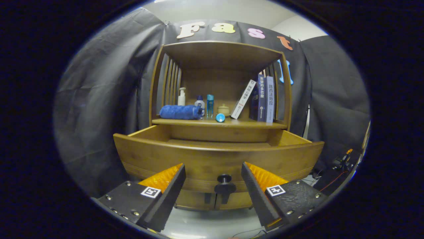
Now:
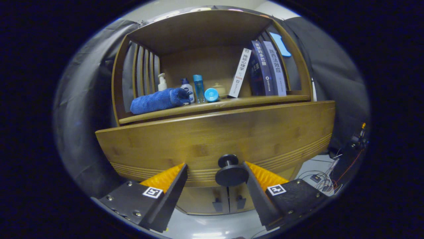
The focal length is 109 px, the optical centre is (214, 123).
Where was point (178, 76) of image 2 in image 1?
[194, 91]
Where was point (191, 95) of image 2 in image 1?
[203, 110]
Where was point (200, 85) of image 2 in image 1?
[211, 103]
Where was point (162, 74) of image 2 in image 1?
[183, 88]
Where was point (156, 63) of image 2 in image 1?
[179, 75]
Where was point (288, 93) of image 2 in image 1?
[274, 121]
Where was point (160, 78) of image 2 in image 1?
[181, 91]
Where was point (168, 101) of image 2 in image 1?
[191, 115]
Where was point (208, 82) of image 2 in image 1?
[217, 101]
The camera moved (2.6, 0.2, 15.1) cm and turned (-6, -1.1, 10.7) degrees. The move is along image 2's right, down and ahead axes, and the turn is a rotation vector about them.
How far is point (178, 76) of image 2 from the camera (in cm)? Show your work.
In image 1: (194, 91)
Lens distortion: too large to triangulate
Estimated depth ≈ 51.6 cm
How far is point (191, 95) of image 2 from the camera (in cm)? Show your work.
In image 1: (203, 110)
Lens distortion: too large to triangulate
Estimated depth ≈ 48.6 cm
